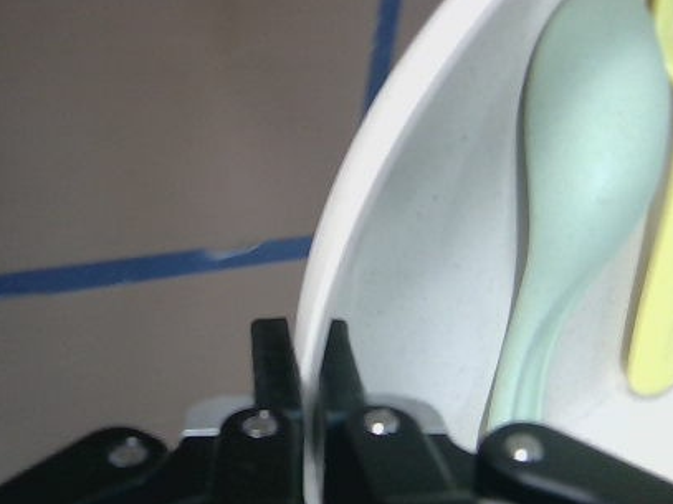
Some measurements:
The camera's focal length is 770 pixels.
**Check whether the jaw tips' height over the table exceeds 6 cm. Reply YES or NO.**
YES

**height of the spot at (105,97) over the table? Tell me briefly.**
Its height is 0.0 cm.

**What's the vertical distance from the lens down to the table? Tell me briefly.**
It's 23.9 cm up.

